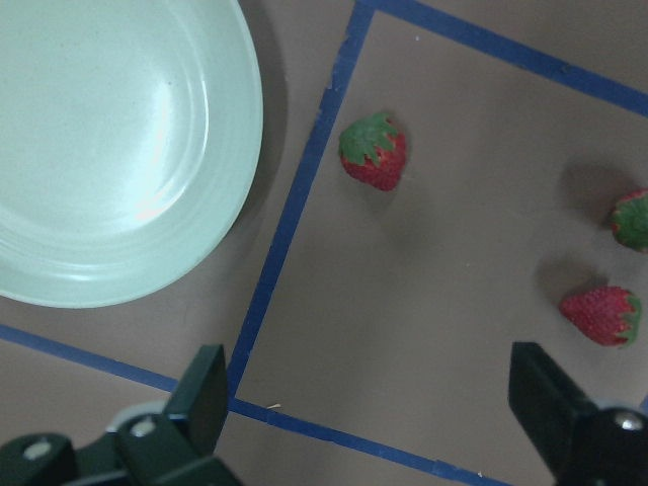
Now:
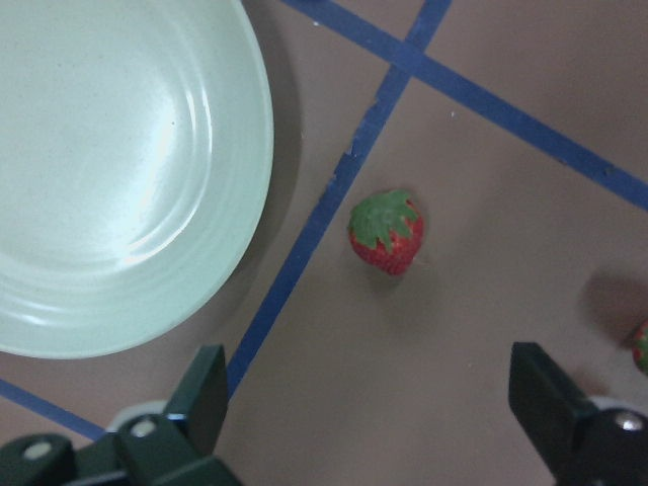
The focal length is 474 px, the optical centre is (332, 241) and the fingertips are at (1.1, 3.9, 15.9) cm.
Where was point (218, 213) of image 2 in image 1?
[222, 158]
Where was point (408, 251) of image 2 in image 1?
[394, 164]
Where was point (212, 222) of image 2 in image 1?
[218, 167]
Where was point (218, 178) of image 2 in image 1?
[217, 128]
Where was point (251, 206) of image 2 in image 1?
[250, 148]
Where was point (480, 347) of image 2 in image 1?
[473, 247]
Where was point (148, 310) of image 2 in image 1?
[174, 253]
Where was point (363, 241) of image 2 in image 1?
[353, 160]
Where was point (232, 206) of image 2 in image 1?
[233, 149]
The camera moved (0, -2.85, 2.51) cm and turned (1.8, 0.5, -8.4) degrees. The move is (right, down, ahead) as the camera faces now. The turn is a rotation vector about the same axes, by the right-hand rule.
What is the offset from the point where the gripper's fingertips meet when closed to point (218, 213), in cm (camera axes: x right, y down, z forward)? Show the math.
Match in image 1: (222, 158)
Lens distortion: small
With the camera's turn undone = (222, 158) rotated by (-1.8, -0.5, 8.4) degrees = (230, 158)
Parallax in y = 158 - 213 = -55 px
Pixels from centre = 158 - 241 = -83 px
Depth = (focal length × move down - pixels from centre × move ahead) / parallax = (474 × (-2.85) - (-83) × 2.51) / (-55) = (-1350.9 - (-208.33)) / (-55) = -1142.57 / (-55) = 20.8 cm
Right of the camera = (x - centre x) × depth / focal length = (218 - 332) × 20.8 / 474 = -5.0 cm
Down from the camera = (y - centre y) × depth / focal length = (213 - 241) × 20.8 / 474 = -1.2 cm
Offset = (right, down, depth) - fingertips = (-5.0, -1.2, 20.8) - (1.1, 3.9, 15.9) = (-6.1, -5.1, 4.9) cm
Between the fingers? no
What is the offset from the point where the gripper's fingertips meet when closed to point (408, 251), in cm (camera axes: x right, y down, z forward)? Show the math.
Match in image 1: (394, 164)
Lens distortion: small
With the camera's turn undone = (394, 164) rotated by (-1.8, -0.5, 8.4) degrees = (399, 189)
Parallax in y = 189 - 251 = -62 px
Pixels from centre = 189 - 241 = -52 px
Depth = (focal length × move down - pixels from centre × move ahead) / parallax = (474 × (-2.85) - (-52) × 2.51) / (-62) = (-1350.9 - (-130.52)) / (-62) = -1220.38 / (-62) = 19.7 cm
Right of the camera = (x - centre x) × depth / focal length = (408 - 332) × 19.7 / 474 = 3.2 cm
Down from the camera = (y - centre y) × depth / focal length = (251 - 241) × 19.7 / 474 = 0.4 cm
Offset = (right, down, depth) - fingertips = (3.2, 0.4, 19.7) - (1.1, 3.9, 15.9) = (2.1, -3.5, 3.8) cm
Between the fingers? no
